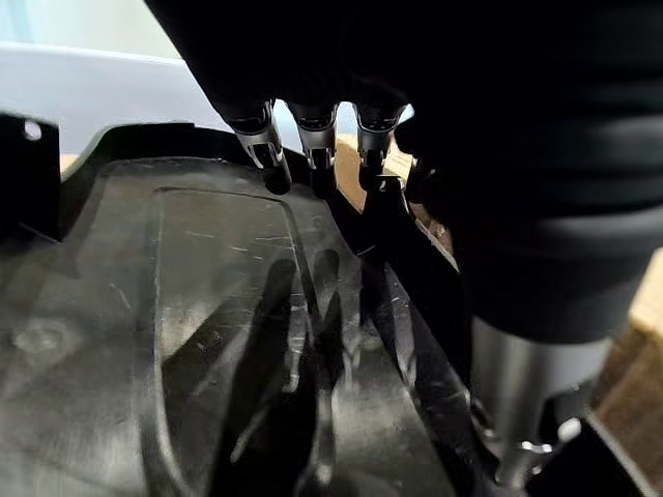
- how far the spot at (349,412) from the spot at (333,301)
Give it in centimetres.
- 6.5 centimeters.
- What is the direct line distance between the spot at (644,362) and the spot at (392,282)? Give it in centimetres.
- 11.4 centimeters.
- Say the depth of the spot at (333,301). Give it in centimetres.
- 18.1 centimeters.
- In three-dimensional space, how far apart are the spot at (313,339) and the spot at (564,399)? Give it in centimetres.
- 11.0 centimeters.
- How far is the spot at (349,412) beyond the spot at (564,399) as seen from the camera? Give it in centimetres.
- 6.4 centimeters.
- For this image, determine the depth of the spot at (313,339). Give it in centimetres.
- 15.8 centimeters.
- How do the spot at (608,401) and the spot at (392,282) compare, which is closer to the camera?
- The spot at (608,401).
- Tell me the distance from the viewpoint to the spot at (644,362). Give it in centimetres.
- 12.3 centimeters.
